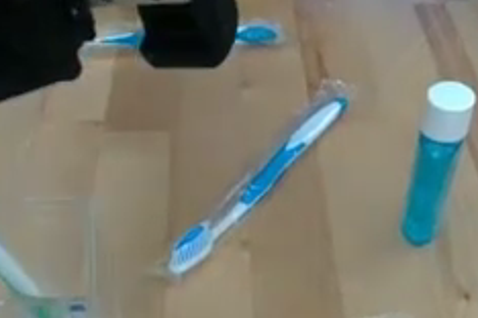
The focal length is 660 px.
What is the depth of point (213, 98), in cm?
46.4
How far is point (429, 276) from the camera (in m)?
0.35
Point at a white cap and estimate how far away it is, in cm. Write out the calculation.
Location: (444, 127)
Endpoints: (444, 140), (453, 82)
Size in the image = √((453 - 444)² + (140 - 82)²) = 59 px
True size ≈ 2.8 cm
Depth = focal length × true size / size in the image = 660 × 2.8 / 59 = 31.3 cm
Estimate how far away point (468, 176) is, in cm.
40.1
